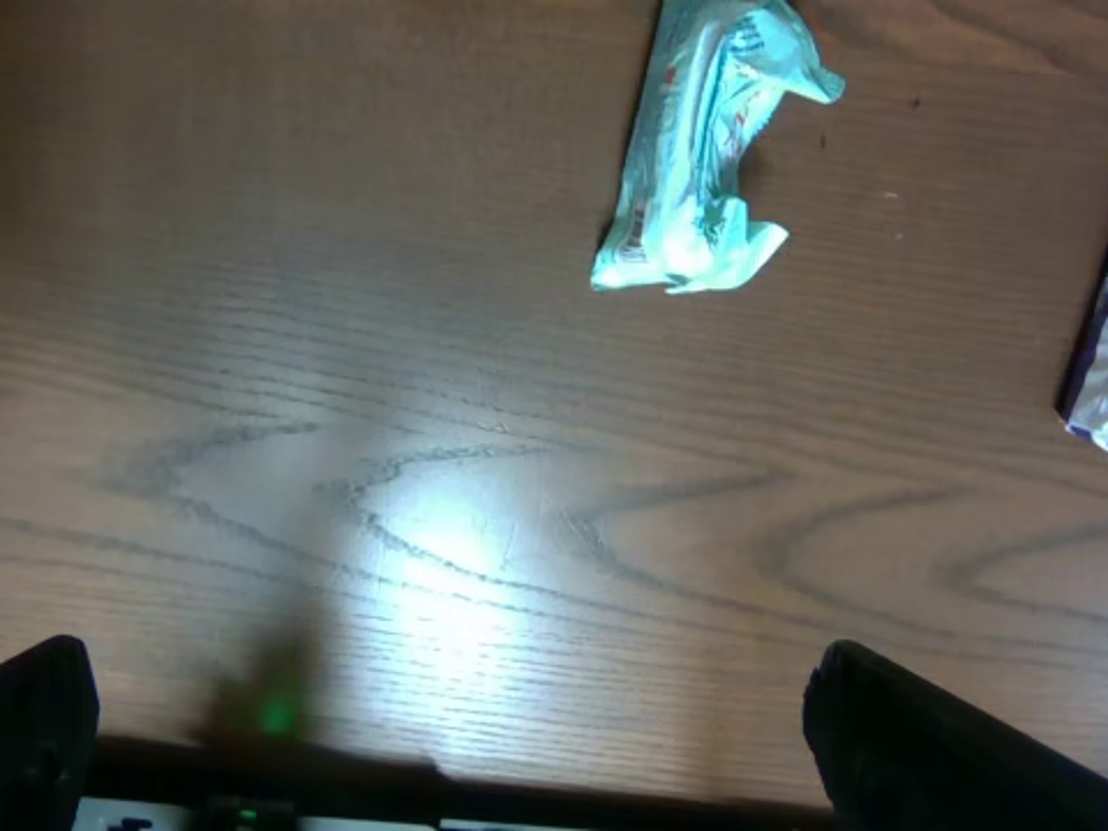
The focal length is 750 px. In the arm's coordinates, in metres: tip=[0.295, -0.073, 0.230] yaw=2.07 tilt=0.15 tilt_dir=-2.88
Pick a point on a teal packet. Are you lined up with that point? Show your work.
Teal packet: pixel (735, 56)
Where the gripper would land: (427, 325)
Gap right in the picture ≈ 0.102 m
Gap up in the picture ≈ 0.101 m
Picture right, in the arm's axes = (cos(yaw), sin(yaw)) = (cos(2.07), sin(2.07)) = (-0.479, 0.878)
Picture up, in the arm's axes = (-sin(yaw), cos(yaw)) = (-0.878, -0.479)
Move = gap right × picture right + gap up × picture up = 0.102 × (-0.479, 0.878) + 0.101 × (-0.878, -0.479) = (-0.138, 0.041) m
New position = tip + move = (0.295, -0.073) + (-0.138, 0.041) = (0.157, -0.032) m
Length of the move = √((-0.138)² + 0.041²) = 0.144 m
Lined up (within 0.02 m)? 0.144 ≥ 0.02, so no
